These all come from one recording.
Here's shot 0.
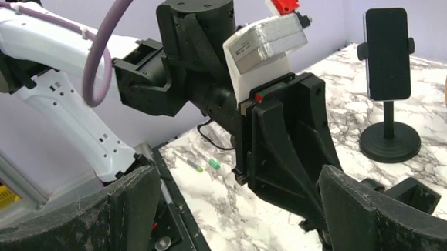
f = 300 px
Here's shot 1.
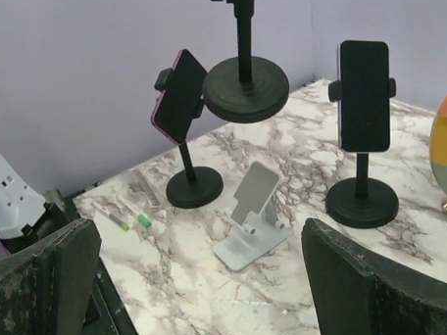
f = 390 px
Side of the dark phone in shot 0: right.
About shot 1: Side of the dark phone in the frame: right.
